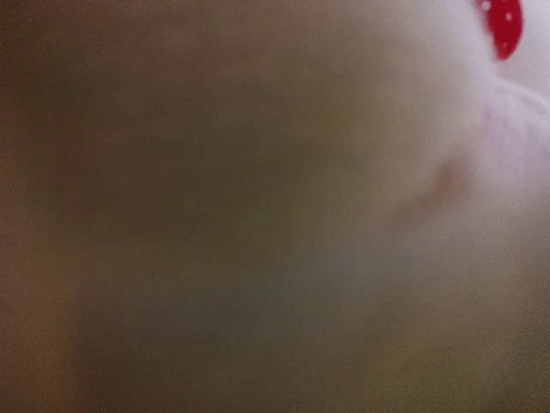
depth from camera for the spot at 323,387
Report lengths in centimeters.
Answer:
4.8 centimeters from the camera.
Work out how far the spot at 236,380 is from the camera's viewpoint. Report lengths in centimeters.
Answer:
Looks like 4.6 centimeters.
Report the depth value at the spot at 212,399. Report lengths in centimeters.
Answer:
Depth: 4.4 centimeters.
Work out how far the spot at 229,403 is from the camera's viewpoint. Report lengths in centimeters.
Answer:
The camera is 4.4 centimeters from the spot at 229,403.
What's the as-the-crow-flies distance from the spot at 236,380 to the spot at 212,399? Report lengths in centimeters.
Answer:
My estimate is 0.6 centimeters.
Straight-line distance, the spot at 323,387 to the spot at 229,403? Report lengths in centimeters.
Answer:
Approximately 1.8 centimeters.
